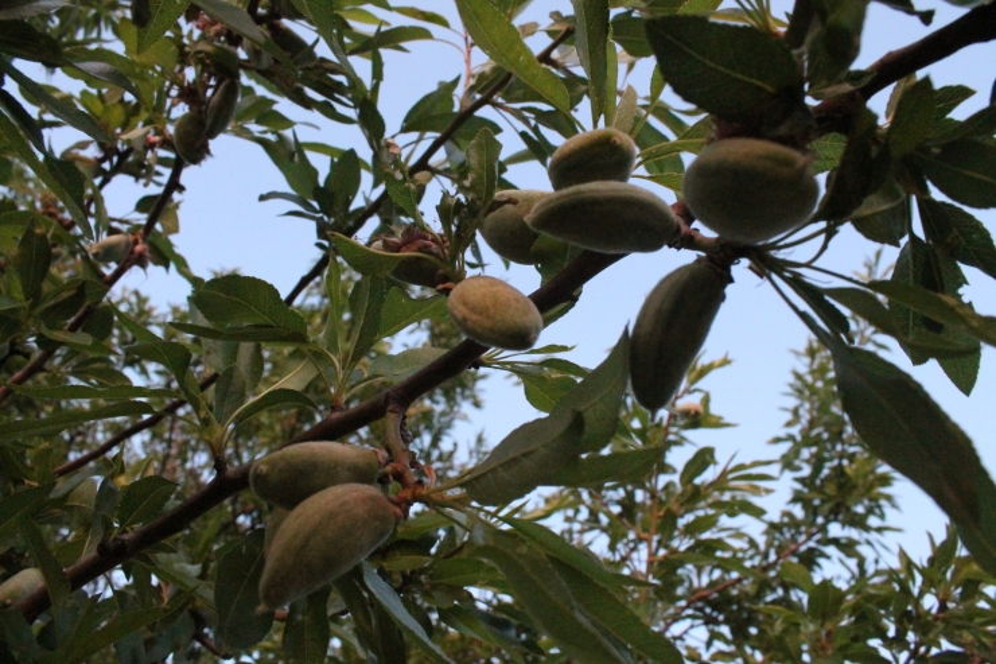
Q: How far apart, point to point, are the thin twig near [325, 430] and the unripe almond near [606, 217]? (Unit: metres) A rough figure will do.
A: 0.11 meters
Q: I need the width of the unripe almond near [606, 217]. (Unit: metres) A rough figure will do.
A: 0.02 meters
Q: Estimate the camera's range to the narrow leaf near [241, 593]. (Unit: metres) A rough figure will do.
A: 0.38 meters
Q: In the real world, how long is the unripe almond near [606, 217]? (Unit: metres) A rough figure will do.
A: 0.04 meters
